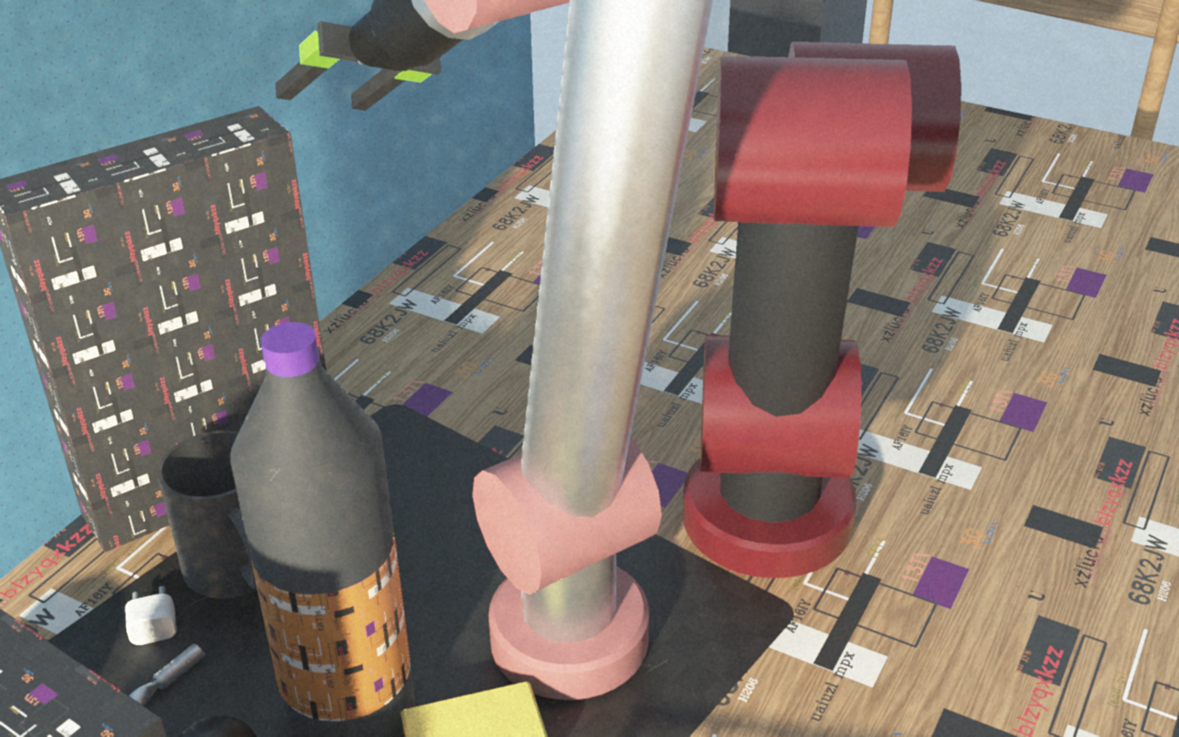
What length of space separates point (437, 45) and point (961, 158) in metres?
0.854

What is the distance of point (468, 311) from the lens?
1.348 m

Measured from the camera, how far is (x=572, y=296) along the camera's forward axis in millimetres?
752

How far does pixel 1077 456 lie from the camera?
1167 mm

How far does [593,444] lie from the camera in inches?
32.88

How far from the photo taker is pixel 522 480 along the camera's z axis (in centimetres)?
88.5

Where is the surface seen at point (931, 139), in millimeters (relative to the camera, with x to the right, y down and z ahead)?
(229, -153, 934)

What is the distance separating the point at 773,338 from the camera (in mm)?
934

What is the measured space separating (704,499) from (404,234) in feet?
2.881

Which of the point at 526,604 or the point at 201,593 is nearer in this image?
the point at 526,604

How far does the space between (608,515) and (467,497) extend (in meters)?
0.262

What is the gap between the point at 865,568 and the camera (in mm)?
1063

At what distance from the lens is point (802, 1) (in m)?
2.142

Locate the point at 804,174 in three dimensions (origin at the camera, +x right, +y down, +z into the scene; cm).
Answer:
(12.6, -11.3, 81.7)

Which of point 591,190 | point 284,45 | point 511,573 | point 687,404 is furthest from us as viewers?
point 284,45

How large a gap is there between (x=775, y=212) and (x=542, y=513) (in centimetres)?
23.5

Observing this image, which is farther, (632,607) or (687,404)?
(687,404)
